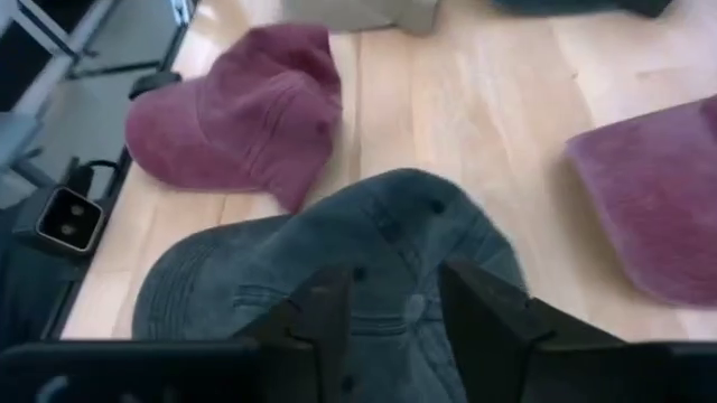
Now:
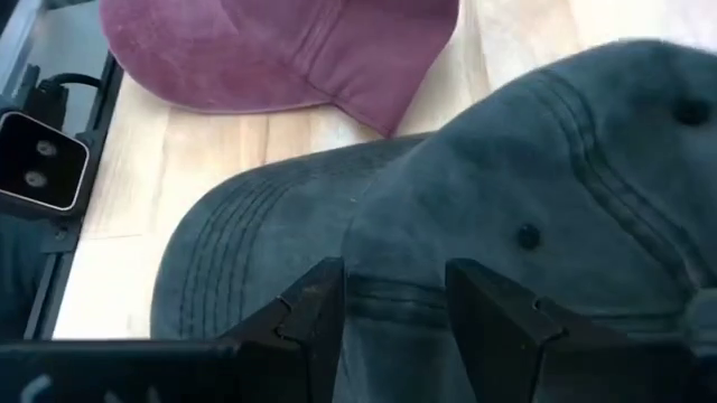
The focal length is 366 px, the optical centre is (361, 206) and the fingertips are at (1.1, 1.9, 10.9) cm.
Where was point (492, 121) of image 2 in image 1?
[331, 208]
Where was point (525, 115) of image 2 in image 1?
[348, 206]
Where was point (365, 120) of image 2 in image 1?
[282, 200]
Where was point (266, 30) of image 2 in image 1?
[225, 145]
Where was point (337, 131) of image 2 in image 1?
[266, 206]
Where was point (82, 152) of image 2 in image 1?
[98, 212]
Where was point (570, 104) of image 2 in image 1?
[369, 201]
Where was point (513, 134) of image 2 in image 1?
[343, 215]
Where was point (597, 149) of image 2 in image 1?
[395, 224]
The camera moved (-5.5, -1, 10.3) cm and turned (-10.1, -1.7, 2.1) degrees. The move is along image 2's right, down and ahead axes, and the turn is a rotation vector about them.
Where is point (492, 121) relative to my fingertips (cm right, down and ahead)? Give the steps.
Same point in image 1: (331, 208)
Lens distortion: small
Corrected for the turn = (331, 208) rotated by (10.1, 1.7, -2.1) degrees = (340, 144)
Disparity in x = 340 - 492 = -152 px
Pixels from centre = 340 - 361 = -21 px
Depth = (focal length · move right - pixels from centre · move ahead) / disparity = (366 · (-5.5) - (-21) · 10.3) / (-152) = (-2013 - (-216.3)) / (-152) = -1796.7 / (-152) = 11.8 cm
Right of the camera = (x - centre x) · depth / focal length = (492 - 361) · 11.8 / 366 = 4.2 cm
Down from the camera = (y - centre y) · depth / focal length = (121 - 206) · 11.8 / 366 = -2.7 cm
From the fingertips = (right, down, depth) - fingertips = (4.2, -2.7, 11.8) - (1.1, 1.9, 10.9) = (3.1, -4.6, 0.9) cm
If I closed now, would that point be between the fingertips? no
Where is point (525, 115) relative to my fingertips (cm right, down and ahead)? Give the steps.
Same point in image 1: (348, 206)
Lens distortion: small
Corrected for the turn = (348, 206) rotated by (10.1, 1.7, -2.1) degrees = (358, 141)
Disparity in x = 358 - 525 = -167 px
Pixels from centre = 358 - 361 = -3 px
Depth = (focal length · move right - pixels from centre · move ahead) / disparity = (366 · (-5.5) - (-3) · 10.3) / (-167) = (-2013 - (-30.9)) / (-167) = -1982.1 / (-167) = 11.9 cm
Right of the camera = (x - centre x) · depth / focal length = (525 - 361) · 11.9 / 366 = 5.3 cm
Down from the camera = (y - centre y) · depth / focal length = (115 - 206) · 11.9 / 366 = -3.0 cm
From the fingertips = (right, down, depth) - fingertips = (5.3, -3.0, 11.9) - (1.1, 1.9, 10.9) = (4.2, -4.9, 1.0) cm
If I closed now, would that point be between the fingertips? no
